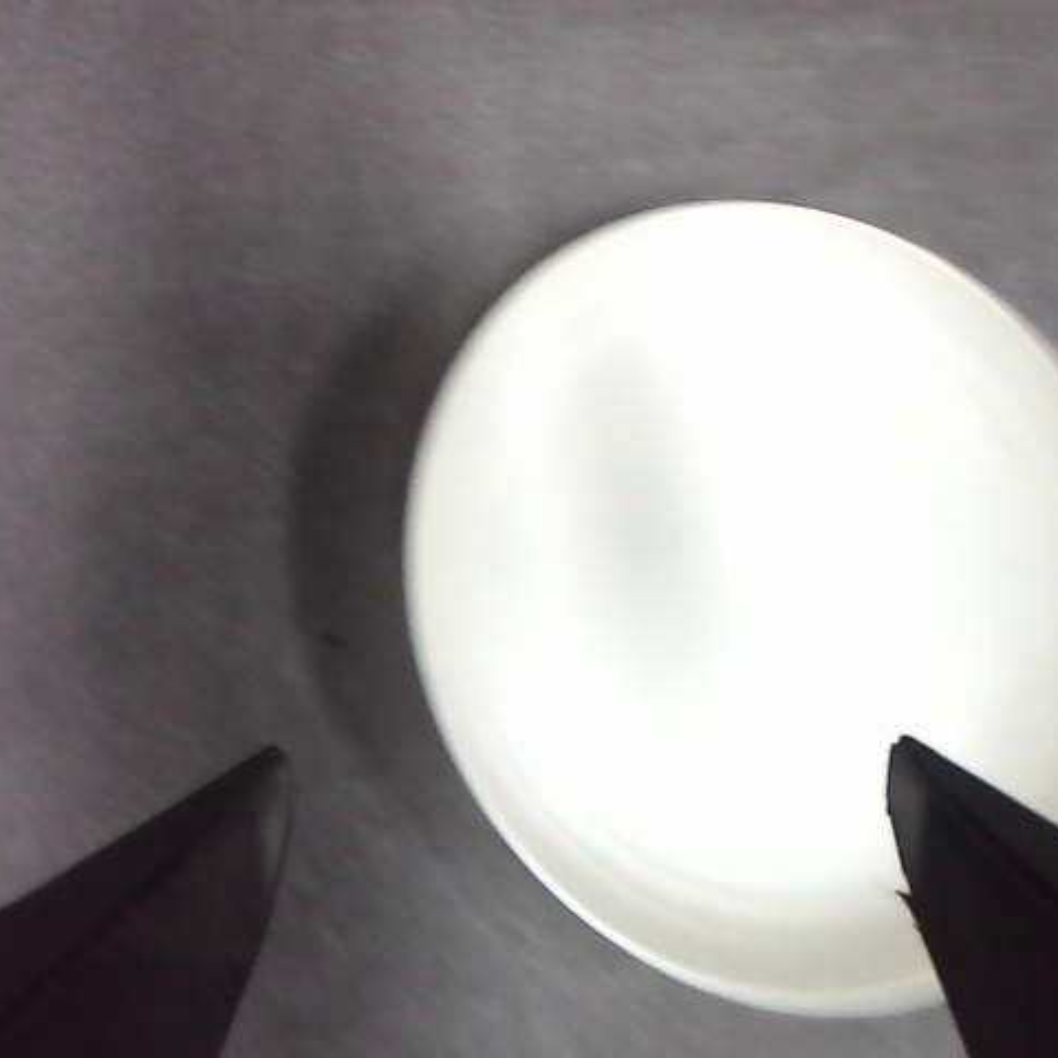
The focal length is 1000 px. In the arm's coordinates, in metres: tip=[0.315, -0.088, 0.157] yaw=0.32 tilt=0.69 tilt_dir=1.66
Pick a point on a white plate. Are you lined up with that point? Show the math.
White plate: at (770, 505)
Going straight down, the gripper lands at: (506, 809)
Error right in the image ≈ 0.074 m
Error up in the image ≈ 0.084 m
Image right, in the arm's axes = (cos(yaw), sin(yaw)) = (cos(0.32), sin(0.32)) = (0.949, 0.315)
Image up, in the arm's axes = (-sin(yaw), cos(yaw)) = (-0.315, 0.949)
Move = error right × image right + error up × image up = 0.074 × (0.949, 0.315) + 0.084 × (-0.315, 0.949) = (0.044, 0.103) m
Target = tip + move = (0.315, -0.088) + (0.044, 0.103) = (0.359, 0.015) m
Distance to move = √(0.044² + 0.103²) = 0.112 m
Lined up (within 0.02 m)? 0.112 ≥ 0.02, so no
